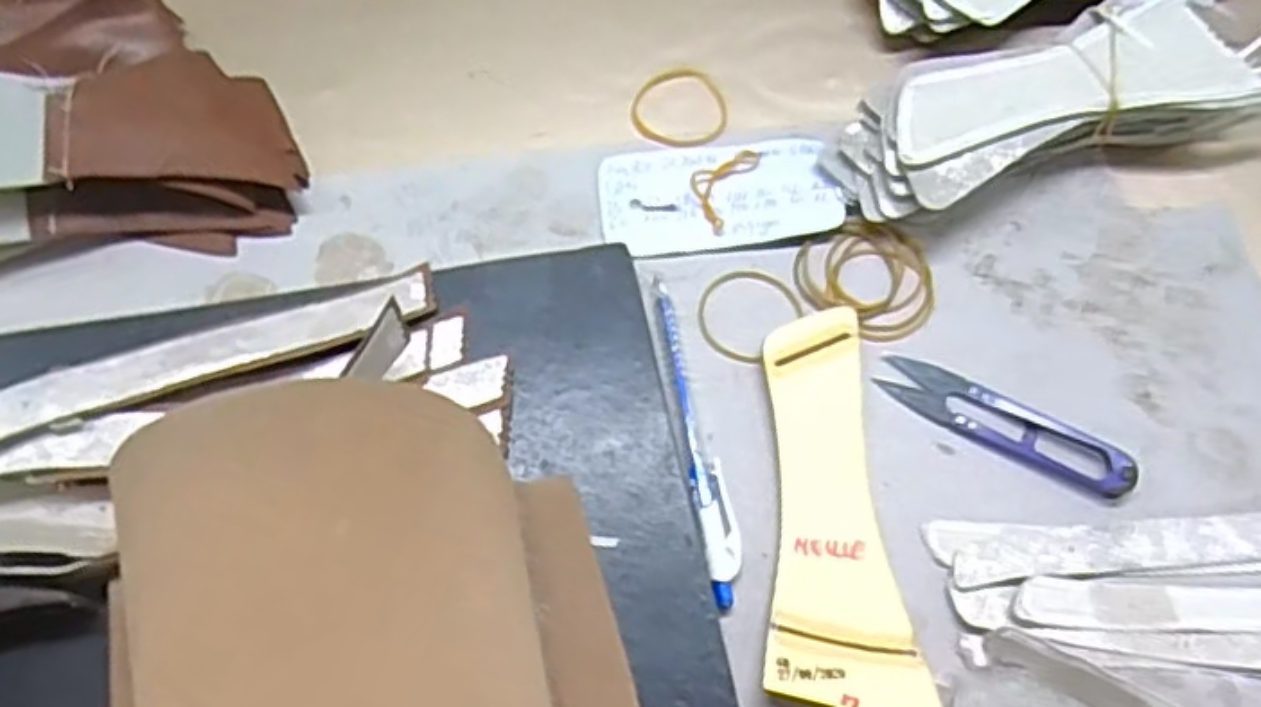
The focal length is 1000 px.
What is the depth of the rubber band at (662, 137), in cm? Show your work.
Edge pixels: (629, 107), (728, 107)
True span parallel to the image plane ~ 4.6 cm
Apparent span = 728 - 629 = 99 px
Distance from the camera = focal length * true span / apparent span = 1000 * 4.6 / 99 = 46.5 cm
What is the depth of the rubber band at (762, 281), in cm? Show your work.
Edge pixels: (780, 279), (713, 350)
True span parallel to the image plane ~ 4.1 cm
Apparent span = sqrt((780 - 713)**2 + (350 - 279)**2) = 98 px
Distance from the camera = focal length * true span / apparent span = 1000 * 4.1 / 98 = 41.8 cm
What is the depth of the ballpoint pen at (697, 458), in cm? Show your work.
Edge pixels: (658, 278), (732, 607)
True span parallel to the image plane ~ 13.2 cm
Apparent span = sqrt((732 - 658)**2 + (607 - 278)**2) = 337 px
Distance from the camera = focal length * true span / apparent span = 1000 * 13.2 / 337 = 39.2 cm
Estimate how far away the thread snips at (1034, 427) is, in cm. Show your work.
Edge pixels: (881, 359), (1138, 478)
True span parallel to the image plane ~ 11.1 cm
Apparent span = sqrt((1138 - 881)**2 + (478 - 359)**2) = 283 px
Distance from the camera = focal length * true span / apparent span = 1000 * 11.1 / 283 = 39.2 cm
